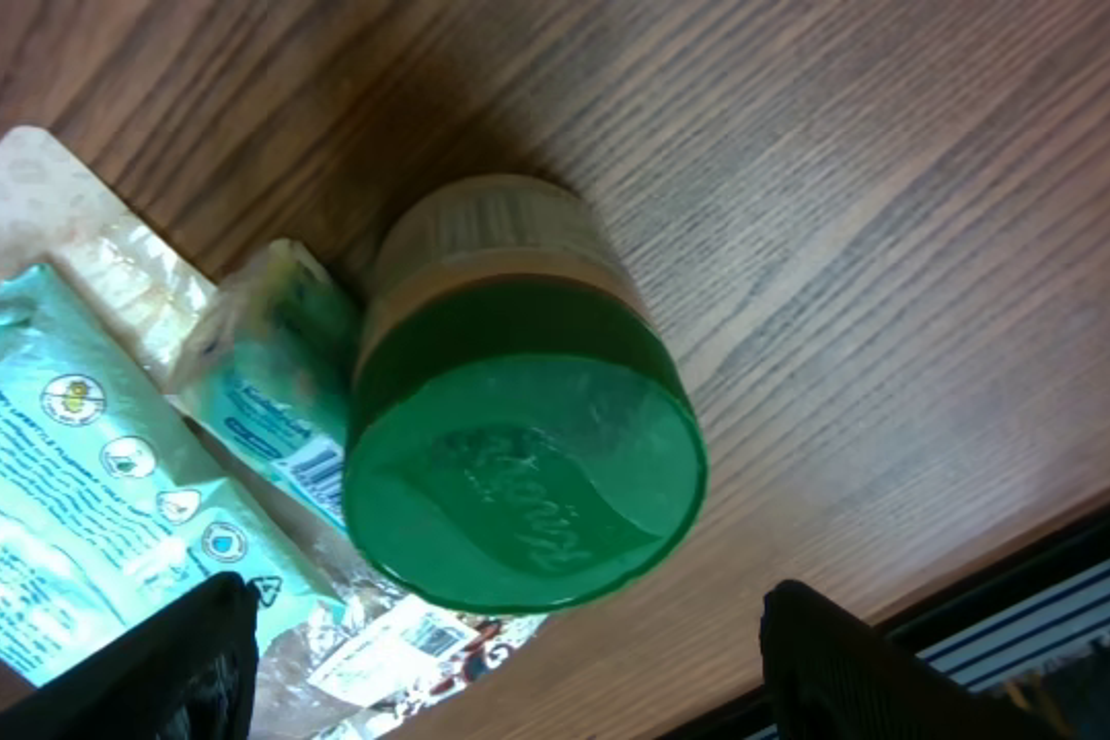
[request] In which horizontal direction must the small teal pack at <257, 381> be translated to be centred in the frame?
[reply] right
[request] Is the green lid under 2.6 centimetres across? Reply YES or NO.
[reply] NO
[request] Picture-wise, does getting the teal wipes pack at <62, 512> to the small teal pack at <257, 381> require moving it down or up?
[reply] up
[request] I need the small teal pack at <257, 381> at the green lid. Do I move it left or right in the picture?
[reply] right
